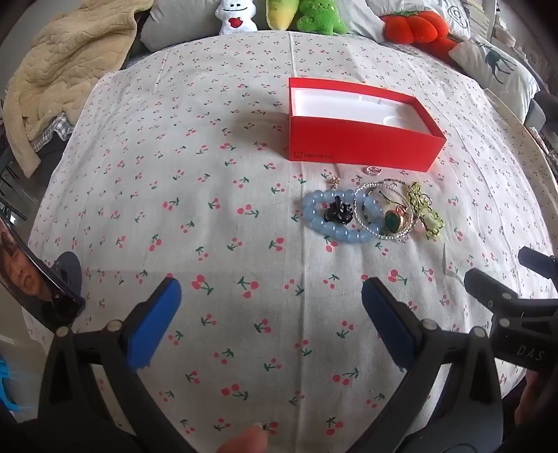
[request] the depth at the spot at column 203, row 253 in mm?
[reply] 170 mm
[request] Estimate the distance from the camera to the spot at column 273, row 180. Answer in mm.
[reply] 204 mm
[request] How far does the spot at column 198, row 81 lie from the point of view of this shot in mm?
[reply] 321 mm
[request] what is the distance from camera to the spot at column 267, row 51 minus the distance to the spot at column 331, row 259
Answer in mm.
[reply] 186 mm
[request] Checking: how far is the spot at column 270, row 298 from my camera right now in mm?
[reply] 148 mm
